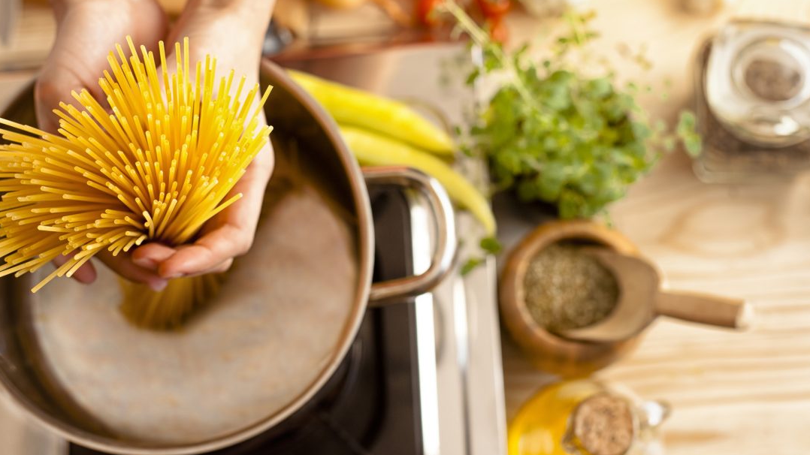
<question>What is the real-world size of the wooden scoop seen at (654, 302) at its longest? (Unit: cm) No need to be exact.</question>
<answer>12</answer>
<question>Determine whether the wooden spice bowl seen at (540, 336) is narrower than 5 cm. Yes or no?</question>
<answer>no</answer>
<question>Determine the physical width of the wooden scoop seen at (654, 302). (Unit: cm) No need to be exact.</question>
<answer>4</answer>
